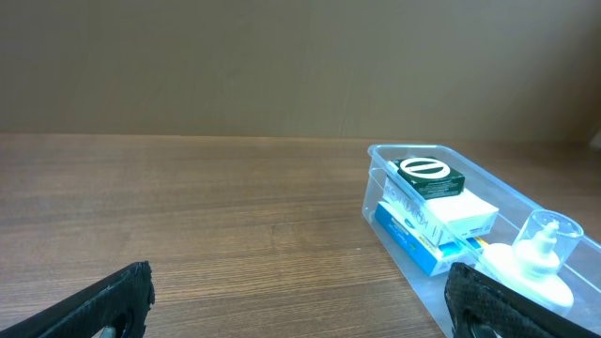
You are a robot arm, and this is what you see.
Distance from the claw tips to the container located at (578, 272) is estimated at 0.312 meters.
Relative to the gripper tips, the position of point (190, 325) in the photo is lower.
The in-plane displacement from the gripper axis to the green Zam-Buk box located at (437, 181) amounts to 0.152 meters to the right and 0.090 meters down.
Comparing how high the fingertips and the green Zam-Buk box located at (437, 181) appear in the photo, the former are lower.
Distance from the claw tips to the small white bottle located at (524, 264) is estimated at 0.205 meters.
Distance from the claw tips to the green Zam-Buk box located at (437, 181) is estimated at 0.289 meters.
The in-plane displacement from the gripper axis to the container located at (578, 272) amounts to 0.250 meters to the right and 0.131 meters down.
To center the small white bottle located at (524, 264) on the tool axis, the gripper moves 0.161 meters to the right and 0.084 meters down.
